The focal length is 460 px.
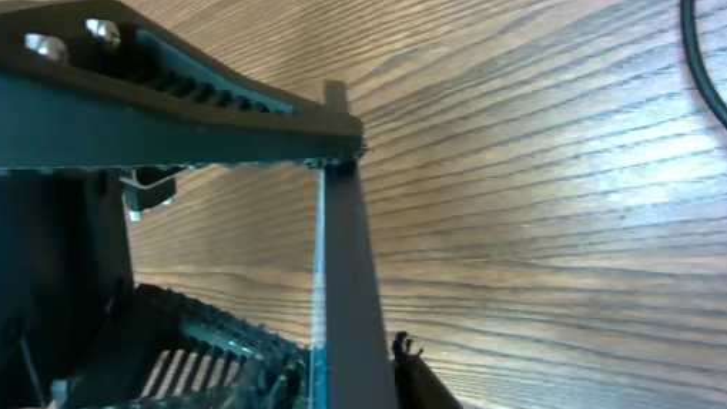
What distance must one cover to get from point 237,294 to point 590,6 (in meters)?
0.288

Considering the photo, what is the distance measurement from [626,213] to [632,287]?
0.106 feet

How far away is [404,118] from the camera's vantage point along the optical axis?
0.271 m

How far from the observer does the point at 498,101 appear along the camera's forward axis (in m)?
0.240

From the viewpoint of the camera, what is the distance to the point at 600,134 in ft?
0.698

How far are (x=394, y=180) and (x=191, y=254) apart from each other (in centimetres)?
20.3

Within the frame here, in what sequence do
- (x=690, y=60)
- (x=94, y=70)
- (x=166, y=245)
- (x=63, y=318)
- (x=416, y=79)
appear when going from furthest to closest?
(x=166, y=245)
(x=416, y=79)
(x=690, y=60)
(x=63, y=318)
(x=94, y=70)

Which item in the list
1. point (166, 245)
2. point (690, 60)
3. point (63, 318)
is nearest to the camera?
point (63, 318)

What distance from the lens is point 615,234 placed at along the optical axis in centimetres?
20.8

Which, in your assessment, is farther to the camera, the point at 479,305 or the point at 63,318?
the point at 479,305

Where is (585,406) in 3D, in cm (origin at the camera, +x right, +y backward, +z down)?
(10.0, -21.2, 9.2)

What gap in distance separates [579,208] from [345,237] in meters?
0.167

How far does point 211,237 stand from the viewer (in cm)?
36.8

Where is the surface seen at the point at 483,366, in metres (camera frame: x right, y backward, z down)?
(0.062, -0.238, 0.083)

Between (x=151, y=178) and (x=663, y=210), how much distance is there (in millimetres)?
212

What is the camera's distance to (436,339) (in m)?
0.254

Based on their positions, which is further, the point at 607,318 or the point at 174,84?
the point at 607,318

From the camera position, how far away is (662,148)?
0.654 feet

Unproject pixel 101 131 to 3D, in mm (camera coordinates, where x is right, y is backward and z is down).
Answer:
(-47, -81, -13)

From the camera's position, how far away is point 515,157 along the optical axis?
0.234 m

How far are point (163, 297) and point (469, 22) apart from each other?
203 mm

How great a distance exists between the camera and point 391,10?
27.8 centimetres

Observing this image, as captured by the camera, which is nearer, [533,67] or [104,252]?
[104,252]
